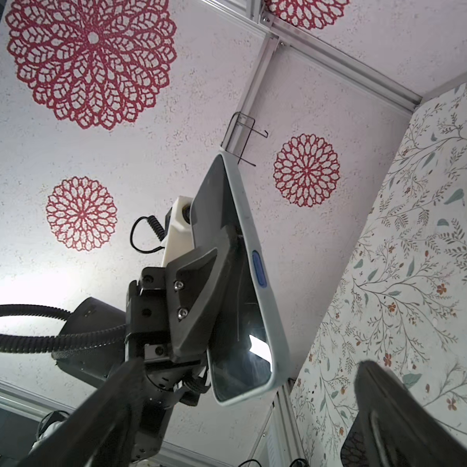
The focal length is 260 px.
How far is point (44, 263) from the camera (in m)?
0.643
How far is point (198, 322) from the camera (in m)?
0.160
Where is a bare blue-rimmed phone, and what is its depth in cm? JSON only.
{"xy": [247, 352], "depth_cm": 13.5}
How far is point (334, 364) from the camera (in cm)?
51.4
